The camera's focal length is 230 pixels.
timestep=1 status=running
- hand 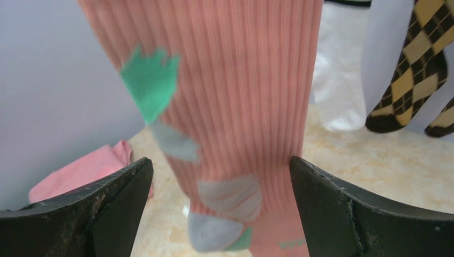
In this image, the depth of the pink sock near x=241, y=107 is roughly 0.114 m.
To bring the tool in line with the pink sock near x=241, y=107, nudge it right.
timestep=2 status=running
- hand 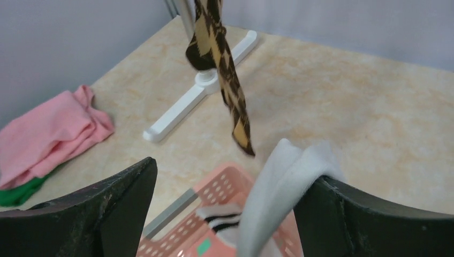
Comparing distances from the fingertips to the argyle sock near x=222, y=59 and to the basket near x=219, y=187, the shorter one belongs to the argyle sock.
